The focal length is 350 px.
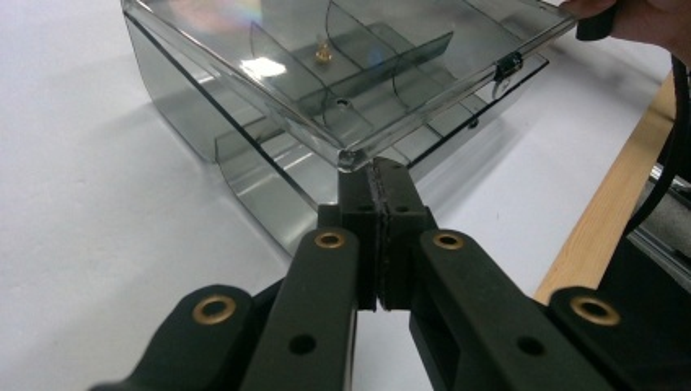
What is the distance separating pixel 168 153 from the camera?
15.7cm

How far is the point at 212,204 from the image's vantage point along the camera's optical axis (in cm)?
14.8

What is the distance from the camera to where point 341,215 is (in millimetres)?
86

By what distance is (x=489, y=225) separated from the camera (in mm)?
181

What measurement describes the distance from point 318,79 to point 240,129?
0.355 feet

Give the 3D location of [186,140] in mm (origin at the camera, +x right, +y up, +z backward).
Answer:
(-72, 25, -162)

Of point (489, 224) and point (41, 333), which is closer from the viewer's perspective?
point (41, 333)

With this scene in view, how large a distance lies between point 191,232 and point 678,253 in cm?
147.0

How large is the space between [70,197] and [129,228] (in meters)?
0.026

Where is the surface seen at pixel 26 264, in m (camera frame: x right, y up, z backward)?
(-0.107, -0.024, -0.119)

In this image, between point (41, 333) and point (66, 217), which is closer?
point (41, 333)

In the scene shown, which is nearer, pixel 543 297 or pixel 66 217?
pixel 66 217

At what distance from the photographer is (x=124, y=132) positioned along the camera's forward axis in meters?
0.158

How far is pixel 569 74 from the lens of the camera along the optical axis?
0.998 feet

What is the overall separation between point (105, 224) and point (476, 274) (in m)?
0.134

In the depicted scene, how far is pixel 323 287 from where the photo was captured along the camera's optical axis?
6.3 centimetres

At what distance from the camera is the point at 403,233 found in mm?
83
